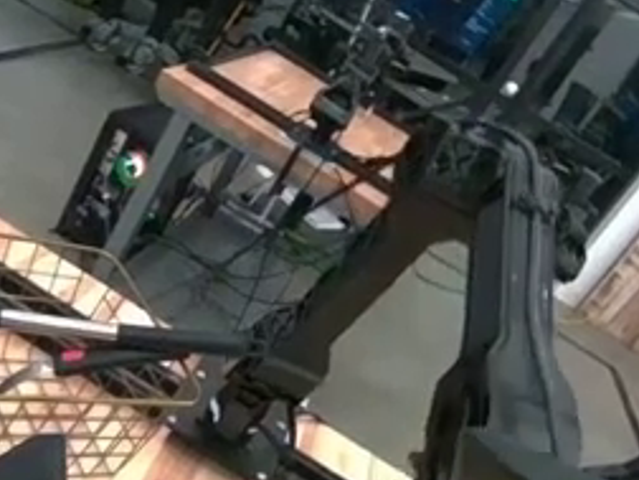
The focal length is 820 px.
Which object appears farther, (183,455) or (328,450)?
(328,450)

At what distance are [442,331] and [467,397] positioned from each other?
13.038 feet

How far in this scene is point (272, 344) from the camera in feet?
2.54

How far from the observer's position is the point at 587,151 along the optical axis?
552.9 cm

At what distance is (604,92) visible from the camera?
5473mm

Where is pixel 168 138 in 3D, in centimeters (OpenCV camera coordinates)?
(-42.3, -27.9, 227.8)

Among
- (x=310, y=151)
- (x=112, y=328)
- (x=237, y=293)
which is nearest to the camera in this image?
(x=112, y=328)

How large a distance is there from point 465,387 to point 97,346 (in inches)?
14.31

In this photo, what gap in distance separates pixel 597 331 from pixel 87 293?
18.014 ft

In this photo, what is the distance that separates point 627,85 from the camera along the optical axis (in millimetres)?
5430

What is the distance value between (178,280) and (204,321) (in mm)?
230

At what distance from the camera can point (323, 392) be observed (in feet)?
10.28

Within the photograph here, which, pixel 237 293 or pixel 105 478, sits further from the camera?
pixel 237 293

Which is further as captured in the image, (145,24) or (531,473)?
(145,24)

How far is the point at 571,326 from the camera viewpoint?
576.9cm

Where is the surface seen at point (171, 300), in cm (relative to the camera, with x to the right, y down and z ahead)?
(-52.3, 21.2, 282.7)

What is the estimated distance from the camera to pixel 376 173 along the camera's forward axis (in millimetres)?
2238

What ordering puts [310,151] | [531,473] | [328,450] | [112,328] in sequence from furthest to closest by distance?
[310,151] → [328,450] → [112,328] → [531,473]

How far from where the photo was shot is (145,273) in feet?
9.53

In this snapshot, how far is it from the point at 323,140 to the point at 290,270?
1.46 m

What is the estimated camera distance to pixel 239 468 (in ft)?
2.70

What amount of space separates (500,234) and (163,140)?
6.055 feet

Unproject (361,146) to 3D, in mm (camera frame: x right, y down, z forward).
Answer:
(108, -263, 2439)
